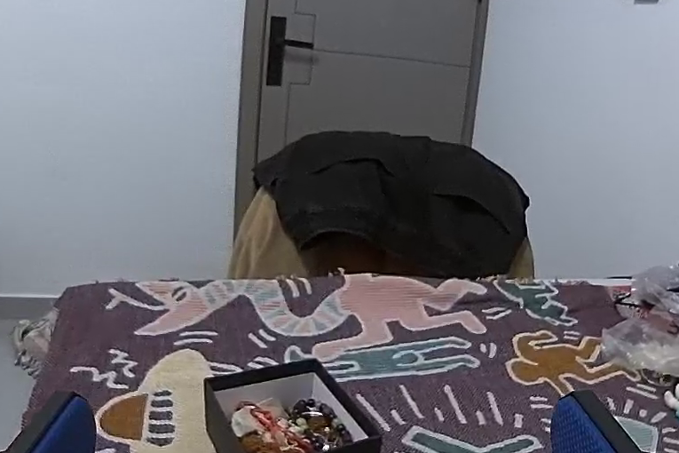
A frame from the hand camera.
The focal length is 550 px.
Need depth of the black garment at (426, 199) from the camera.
0.931 m
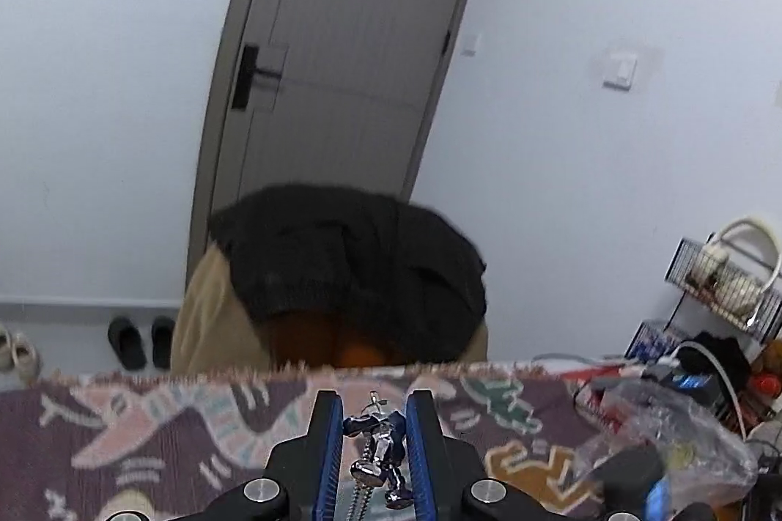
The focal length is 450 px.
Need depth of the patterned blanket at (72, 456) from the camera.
0.339 m
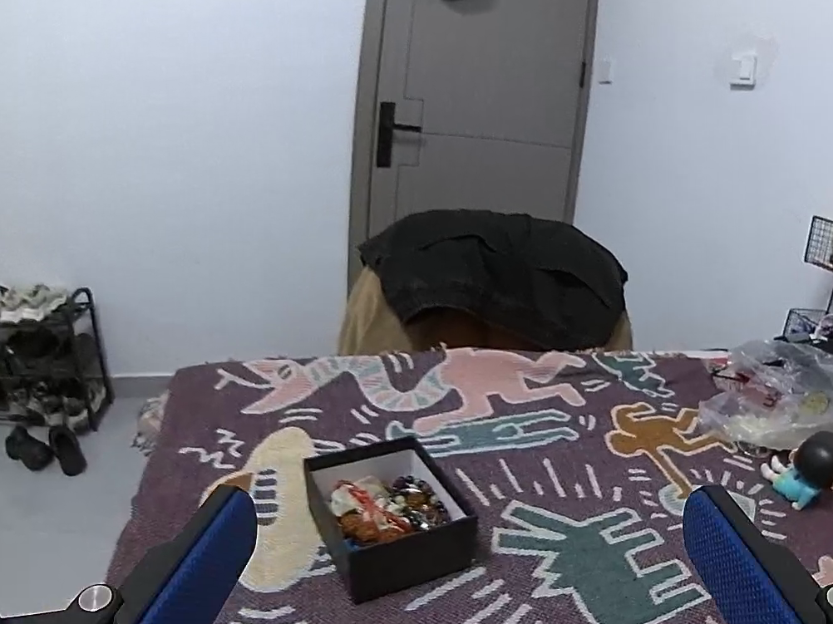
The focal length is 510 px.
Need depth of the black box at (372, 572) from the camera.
0.330 m
